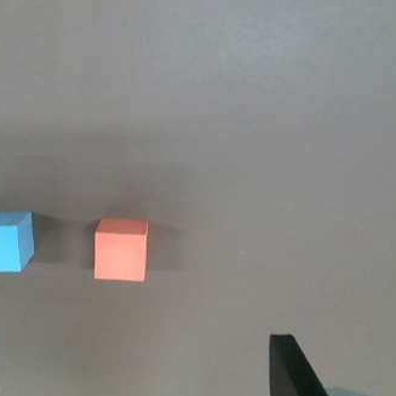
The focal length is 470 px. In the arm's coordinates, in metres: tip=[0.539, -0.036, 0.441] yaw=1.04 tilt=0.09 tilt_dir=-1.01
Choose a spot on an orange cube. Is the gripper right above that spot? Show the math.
Orange cube: pixel (121, 248)
Spot straight below the gripper: (165, 153)
Gap right in the image ≈ -0.051 m
Gap up in the image ≈ -0.108 m
Image right, in the arm's axes = (cos(yaw), sin(yaw)) = (cos(1.04), sin(1.04)) = (0.506, 0.862)
Image up, in the arm's axes = (-sin(yaw), cos(yaw)) = (-0.862, 0.506)
Move = gap right * image right + gap up * image up = -0.051 * (0.506, 0.862) + (-0.108) * (-0.862, 0.506) = (0.067, -0.099) m
Target = tip + move = (0.539, -0.036) + (0.067, -0.099) = (0.606, -0.135) m
Distance to move = sqrt(0.067^2 + (-0.099)^2) = 0.120 m
Lined up (within 0.02 m)? 0.120 >= 0.02, so no
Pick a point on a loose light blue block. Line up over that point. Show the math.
Loose light blue block: pixel (2, 241)
Spot straight below the gripper: (165, 153)
Gap right in the image ≈ -0.196 m
Gap up in the image ≈ -0.097 m
Image right, in the arm's axes = (cos(yaw), sin(yaw)) = (cos(1.04), sin(1.04)) = (0.506, 0.862)
Image up, in the arm's axes = (-sin(yaw), cos(yaw)) = (-0.862, 0.506)
Move = gap right * image right + gap up * image up = -0.196 * (0.506, 0.862) + (-0.097) * (-0.862, 0.506) = (-0.016, -0.218) m
Target = tip + move = (0.539, -0.036) + (-0.016, -0.218) = (0.523, -0.254) m
Distance to move = sqrt((-0.016)^2 + (-0.218)^2) = 0.219 m
Lined up already (within 0.02 m)? 0.219 >= 0.02, so no
